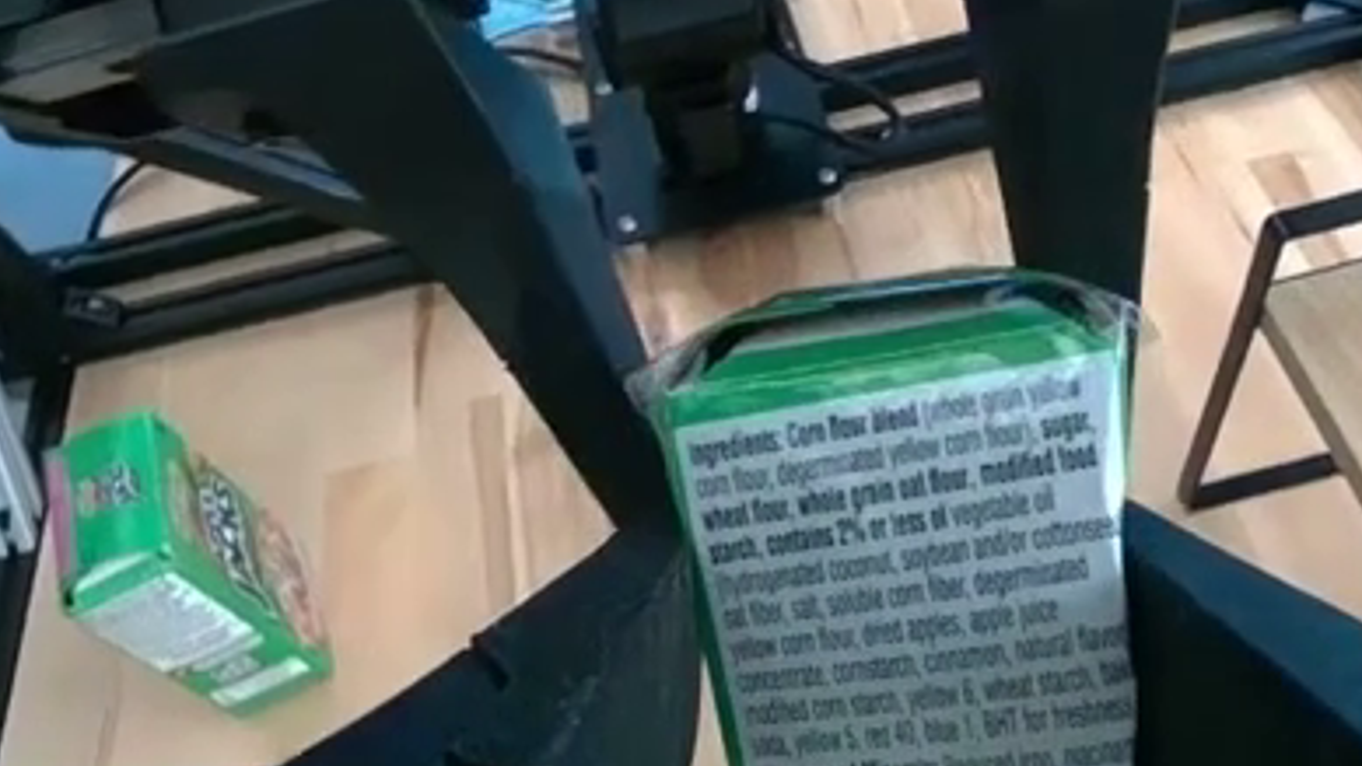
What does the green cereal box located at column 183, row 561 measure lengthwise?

I make the green cereal box located at column 183, row 561 about 0.134 m.

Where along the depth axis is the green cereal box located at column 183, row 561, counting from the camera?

0.398 m from the camera.

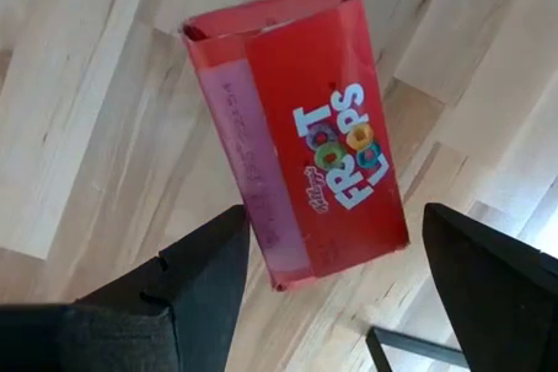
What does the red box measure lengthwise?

I make the red box about 0.069 m.

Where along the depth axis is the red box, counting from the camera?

0.088 m from the camera.

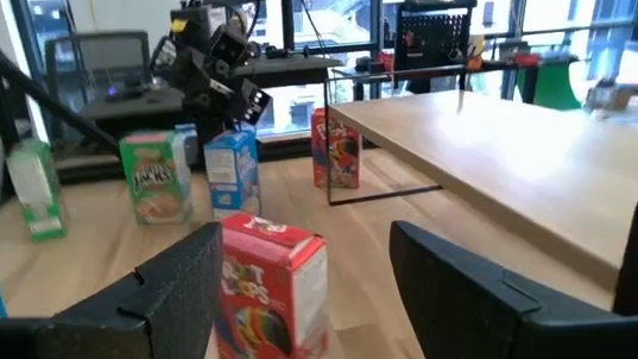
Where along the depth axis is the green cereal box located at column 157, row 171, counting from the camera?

0.518 m from the camera.

